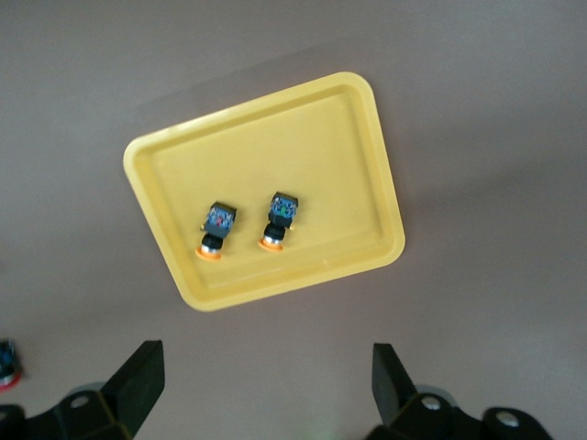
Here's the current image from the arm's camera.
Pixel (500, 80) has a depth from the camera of 449mm.
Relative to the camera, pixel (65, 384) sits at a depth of 614mm.
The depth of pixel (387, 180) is 469mm.
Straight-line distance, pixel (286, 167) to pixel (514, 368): 502mm.
